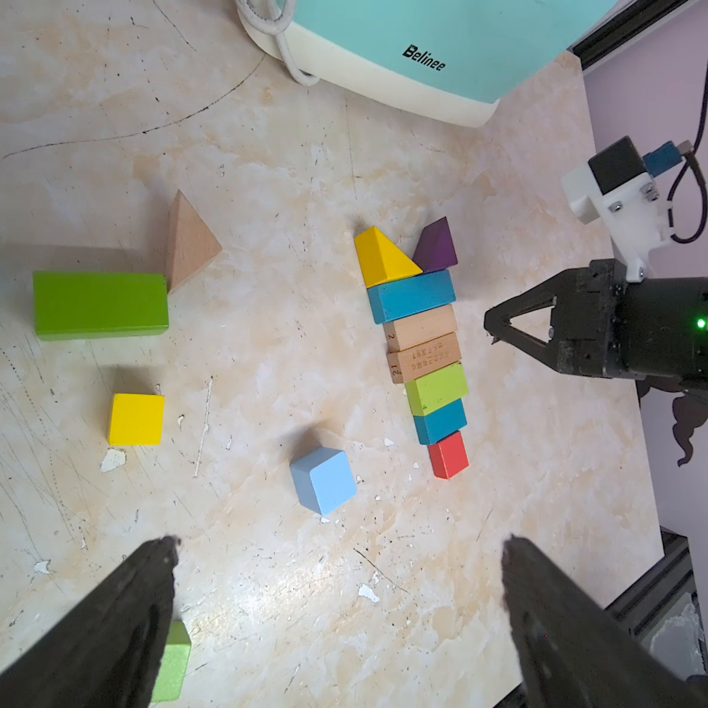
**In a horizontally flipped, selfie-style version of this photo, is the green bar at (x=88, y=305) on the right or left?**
right

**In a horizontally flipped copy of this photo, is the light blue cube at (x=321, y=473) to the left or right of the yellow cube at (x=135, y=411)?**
left

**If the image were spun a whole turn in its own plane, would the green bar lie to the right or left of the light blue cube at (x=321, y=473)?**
left

